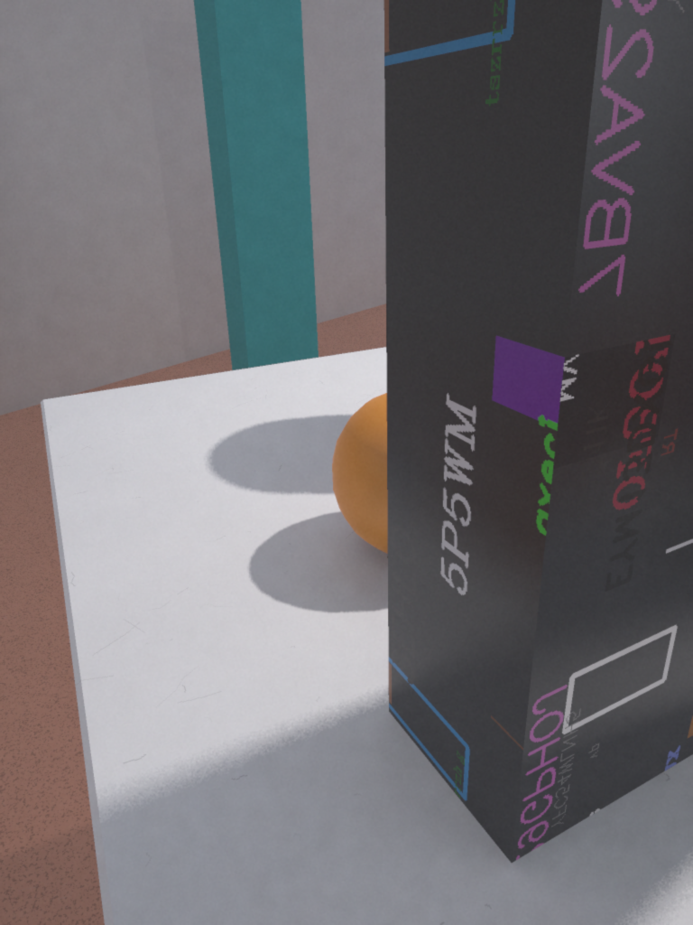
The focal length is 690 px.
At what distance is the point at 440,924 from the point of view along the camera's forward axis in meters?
0.141

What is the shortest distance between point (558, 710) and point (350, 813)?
0.197 feet

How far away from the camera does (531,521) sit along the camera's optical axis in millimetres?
119

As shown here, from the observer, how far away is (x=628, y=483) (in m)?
0.122

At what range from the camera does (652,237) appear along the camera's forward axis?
10.3 centimetres

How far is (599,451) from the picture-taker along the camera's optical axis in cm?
11.5

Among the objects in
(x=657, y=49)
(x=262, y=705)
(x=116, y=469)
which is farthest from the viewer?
(x=116, y=469)

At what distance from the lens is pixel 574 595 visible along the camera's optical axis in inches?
4.98

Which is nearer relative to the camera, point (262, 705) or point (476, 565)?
point (476, 565)

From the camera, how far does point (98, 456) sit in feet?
1.190

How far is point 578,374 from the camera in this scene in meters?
0.106

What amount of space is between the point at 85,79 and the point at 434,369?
3.581m

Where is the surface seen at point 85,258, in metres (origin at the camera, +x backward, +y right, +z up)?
(-3.273, -1.244, 0.969)

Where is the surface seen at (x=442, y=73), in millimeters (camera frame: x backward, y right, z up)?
(-113, 16, 64)

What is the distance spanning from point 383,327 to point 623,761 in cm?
438.8

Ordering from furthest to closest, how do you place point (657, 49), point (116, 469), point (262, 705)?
point (116, 469)
point (262, 705)
point (657, 49)

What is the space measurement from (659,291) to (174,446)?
300 millimetres

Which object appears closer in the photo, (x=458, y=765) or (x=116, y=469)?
(x=458, y=765)

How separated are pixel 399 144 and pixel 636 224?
0.049 metres

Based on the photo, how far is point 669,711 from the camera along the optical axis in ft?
0.530

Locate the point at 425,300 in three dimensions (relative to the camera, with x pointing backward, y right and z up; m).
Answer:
(-0.132, 0.015, 0.031)

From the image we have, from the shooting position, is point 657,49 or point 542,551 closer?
point 657,49
